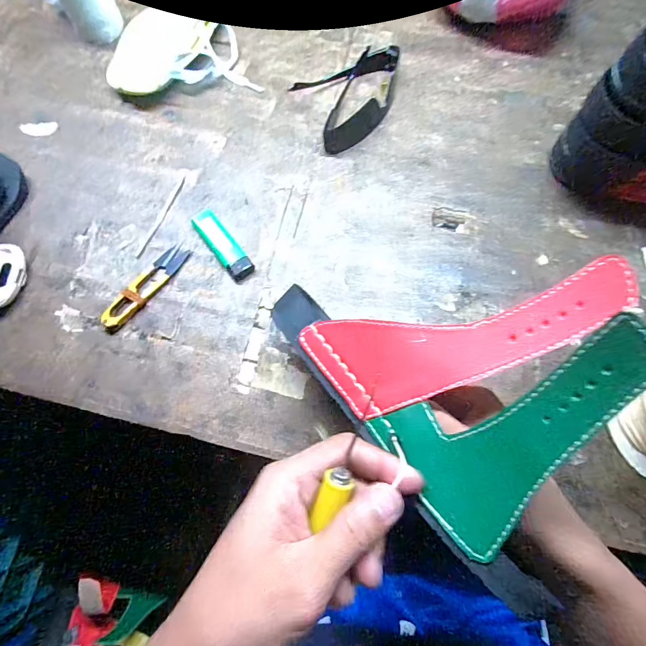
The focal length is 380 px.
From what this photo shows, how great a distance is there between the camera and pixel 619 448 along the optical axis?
0.301 metres

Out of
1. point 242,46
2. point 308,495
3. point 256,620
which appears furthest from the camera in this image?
point 242,46

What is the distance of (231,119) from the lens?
41.5cm

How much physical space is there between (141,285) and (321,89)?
0.964 ft

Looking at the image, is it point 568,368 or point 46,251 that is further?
point 46,251

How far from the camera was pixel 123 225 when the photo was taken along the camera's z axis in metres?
0.375

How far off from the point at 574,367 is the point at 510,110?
0.366 m

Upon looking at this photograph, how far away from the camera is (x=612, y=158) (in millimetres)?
329

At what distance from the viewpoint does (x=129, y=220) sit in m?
0.377

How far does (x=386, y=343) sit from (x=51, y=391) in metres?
0.290

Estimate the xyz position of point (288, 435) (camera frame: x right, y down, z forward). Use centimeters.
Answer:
(-2.9, 9.3, 31.0)

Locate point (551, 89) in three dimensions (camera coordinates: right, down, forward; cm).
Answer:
(25.7, -26.2, 42.3)

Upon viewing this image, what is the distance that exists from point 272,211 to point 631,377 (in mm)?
320

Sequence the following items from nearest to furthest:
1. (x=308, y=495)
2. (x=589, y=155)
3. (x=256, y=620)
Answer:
(x=256, y=620)
(x=308, y=495)
(x=589, y=155)

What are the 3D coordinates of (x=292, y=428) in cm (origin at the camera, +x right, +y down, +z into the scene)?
(-2.5, 8.8, 31.2)

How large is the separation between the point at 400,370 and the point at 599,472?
0.674 feet

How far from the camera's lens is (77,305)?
34.8 centimetres

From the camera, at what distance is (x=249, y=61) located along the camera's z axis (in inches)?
17.32

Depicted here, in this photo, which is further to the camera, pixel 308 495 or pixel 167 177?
pixel 167 177

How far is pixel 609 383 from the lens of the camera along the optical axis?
160mm

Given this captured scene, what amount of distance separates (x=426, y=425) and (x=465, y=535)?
2.22 inches

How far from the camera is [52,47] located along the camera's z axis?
1.451 ft

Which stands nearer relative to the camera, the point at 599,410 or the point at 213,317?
the point at 599,410
